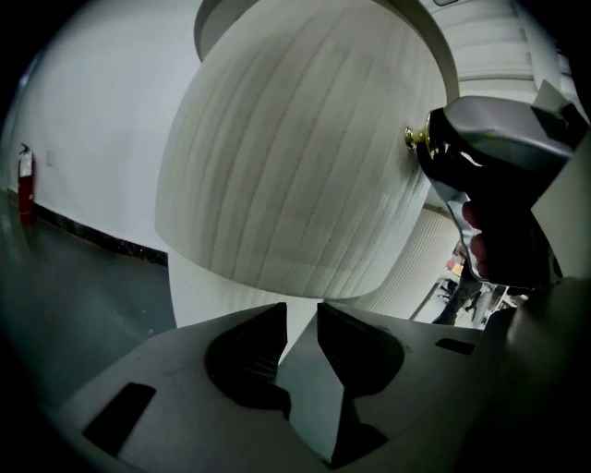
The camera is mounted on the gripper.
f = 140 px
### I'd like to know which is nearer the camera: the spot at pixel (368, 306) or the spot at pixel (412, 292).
The spot at pixel (412, 292)

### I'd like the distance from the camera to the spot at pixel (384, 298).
57.0 centimeters

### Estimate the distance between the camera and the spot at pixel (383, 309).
57.1 centimeters

